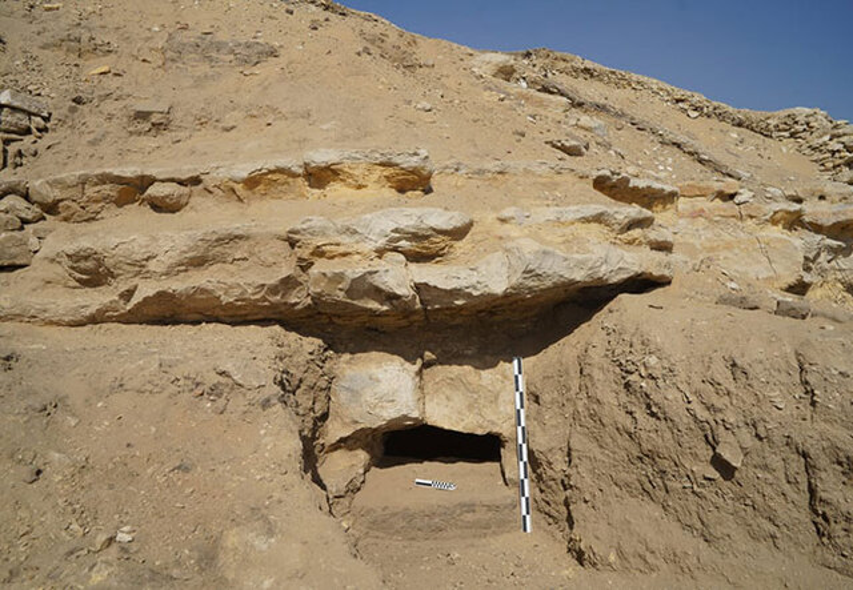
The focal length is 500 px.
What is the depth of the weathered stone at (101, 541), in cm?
293.2
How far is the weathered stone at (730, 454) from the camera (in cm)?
386.9
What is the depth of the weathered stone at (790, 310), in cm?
460.9
